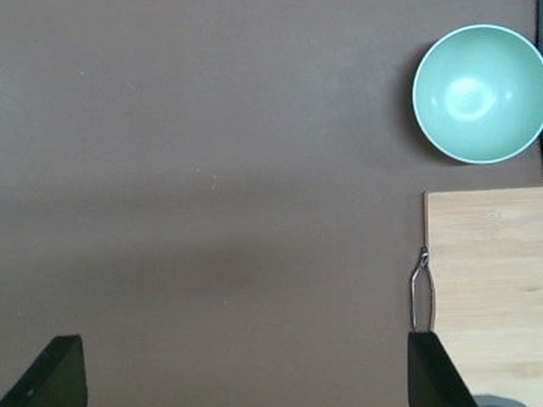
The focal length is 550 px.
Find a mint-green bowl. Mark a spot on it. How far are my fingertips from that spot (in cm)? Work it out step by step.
Where the fingertips would meet: at (247, 342), depth ≈ 16.4 cm
Mint-green bowl: at (484, 80), depth ≈ 56.0 cm
Ahead = object depth - fingertip depth = 56.0 - 16.4 = 39.6 cm
Right of the fingertips ≈ 21.5 cm
Down from the fingertips ≈ -12.3 cm
Straight-line distance = sqrt(ahead^2 + right^2 + down^2) = sqrt(39.6^2 + 21.5^2 + (-12.3)^2) = 46.7 cm
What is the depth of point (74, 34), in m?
0.59
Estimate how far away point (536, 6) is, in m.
0.57
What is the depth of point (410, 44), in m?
0.57
